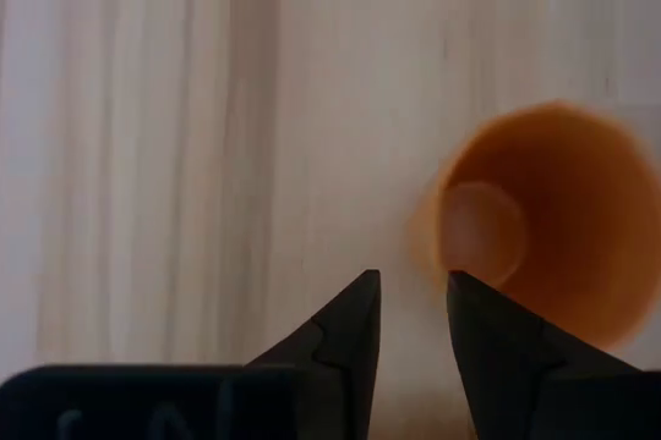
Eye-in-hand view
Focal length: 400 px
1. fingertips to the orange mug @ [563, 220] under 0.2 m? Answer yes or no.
yes
